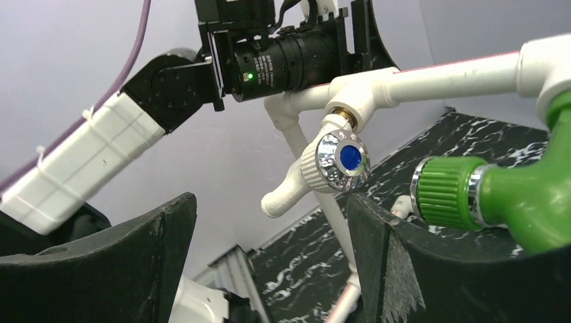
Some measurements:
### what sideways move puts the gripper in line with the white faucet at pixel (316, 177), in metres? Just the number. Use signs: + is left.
-0.027

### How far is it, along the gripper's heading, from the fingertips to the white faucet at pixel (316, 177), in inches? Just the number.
1.0

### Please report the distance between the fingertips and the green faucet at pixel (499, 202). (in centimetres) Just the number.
10.1

